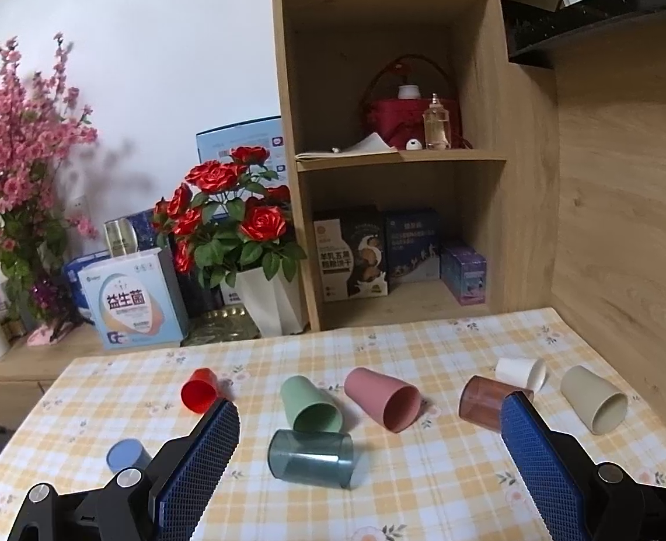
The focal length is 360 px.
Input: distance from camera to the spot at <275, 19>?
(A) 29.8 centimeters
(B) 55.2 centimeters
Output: B
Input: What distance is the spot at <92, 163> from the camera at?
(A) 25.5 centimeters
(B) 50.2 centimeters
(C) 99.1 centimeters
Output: C
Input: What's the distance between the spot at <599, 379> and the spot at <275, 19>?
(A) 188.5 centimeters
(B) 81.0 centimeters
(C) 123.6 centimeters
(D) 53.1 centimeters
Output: B
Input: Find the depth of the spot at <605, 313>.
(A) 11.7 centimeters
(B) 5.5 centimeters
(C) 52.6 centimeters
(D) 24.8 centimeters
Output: C
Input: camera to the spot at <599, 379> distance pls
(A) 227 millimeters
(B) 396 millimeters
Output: B
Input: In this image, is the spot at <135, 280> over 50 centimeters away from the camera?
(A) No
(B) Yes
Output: B
